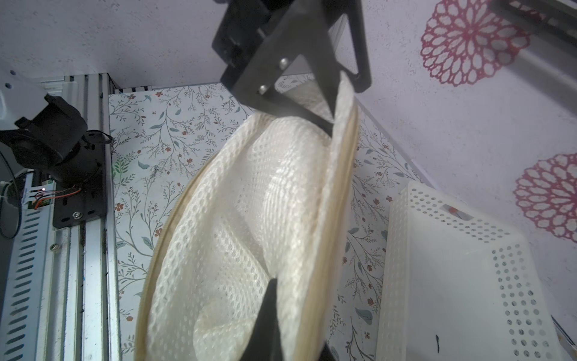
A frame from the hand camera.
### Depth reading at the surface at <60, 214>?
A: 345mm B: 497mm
A

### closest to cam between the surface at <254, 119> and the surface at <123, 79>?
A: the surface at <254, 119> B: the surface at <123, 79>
A

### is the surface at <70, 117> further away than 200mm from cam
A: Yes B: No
A

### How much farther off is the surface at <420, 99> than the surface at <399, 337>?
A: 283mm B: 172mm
A

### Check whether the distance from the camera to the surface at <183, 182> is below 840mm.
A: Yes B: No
A

